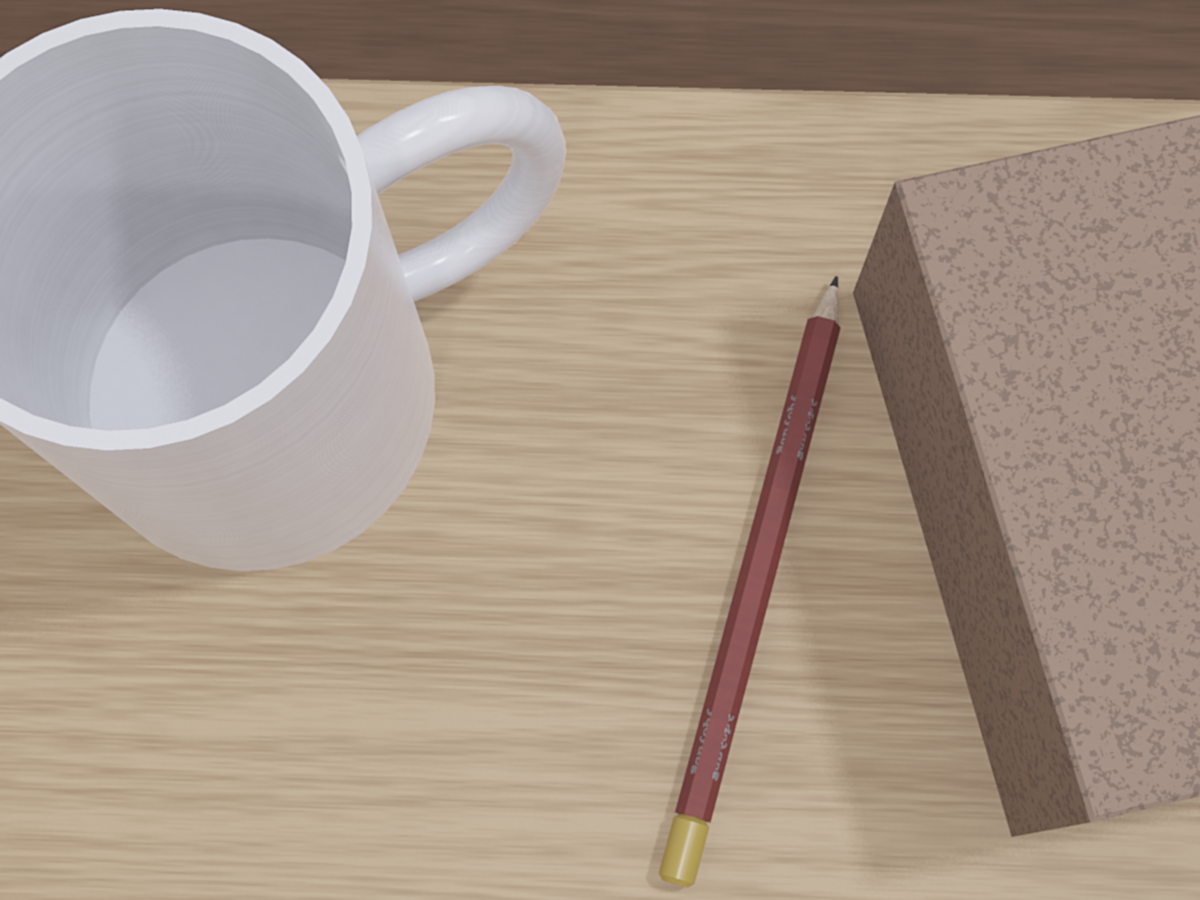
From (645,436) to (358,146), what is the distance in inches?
4.11

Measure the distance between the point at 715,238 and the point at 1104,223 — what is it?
0.089 m

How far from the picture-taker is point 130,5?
4.474 feet

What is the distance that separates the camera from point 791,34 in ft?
4.427

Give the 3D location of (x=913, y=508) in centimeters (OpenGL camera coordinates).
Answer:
(6.4, -1.2, -33.4)

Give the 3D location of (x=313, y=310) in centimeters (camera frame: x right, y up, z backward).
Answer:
(-6.0, 2.9, -34.3)

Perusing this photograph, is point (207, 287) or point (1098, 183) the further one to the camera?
point (207, 287)

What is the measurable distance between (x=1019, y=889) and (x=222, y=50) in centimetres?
21.2

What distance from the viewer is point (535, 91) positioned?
361 millimetres

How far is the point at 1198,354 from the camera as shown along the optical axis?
0.283 metres

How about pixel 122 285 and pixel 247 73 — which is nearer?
pixel 247 73

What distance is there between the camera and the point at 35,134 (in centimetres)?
27.9

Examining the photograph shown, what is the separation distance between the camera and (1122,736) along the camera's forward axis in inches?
10.45

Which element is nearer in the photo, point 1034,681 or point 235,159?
point 1034,681

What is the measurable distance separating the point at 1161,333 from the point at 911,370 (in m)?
0.047

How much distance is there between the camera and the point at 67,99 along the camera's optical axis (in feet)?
0.909

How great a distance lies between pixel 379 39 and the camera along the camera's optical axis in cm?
135.2
